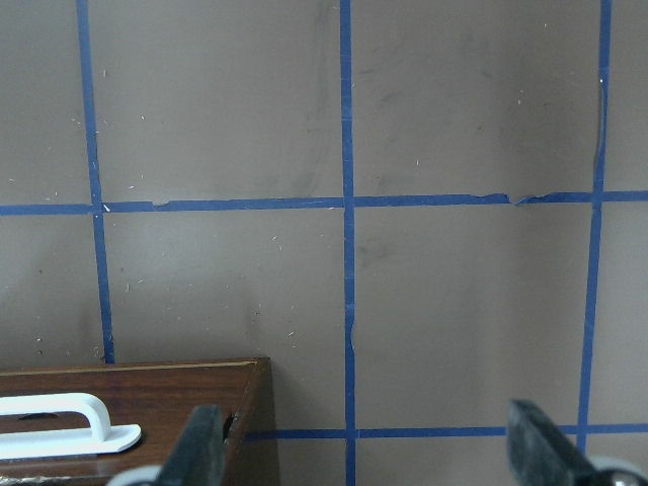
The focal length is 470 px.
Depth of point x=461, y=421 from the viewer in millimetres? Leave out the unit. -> 481
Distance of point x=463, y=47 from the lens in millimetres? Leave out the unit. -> 428
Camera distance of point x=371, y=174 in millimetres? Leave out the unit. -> 446
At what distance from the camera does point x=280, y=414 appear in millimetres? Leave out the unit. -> 482
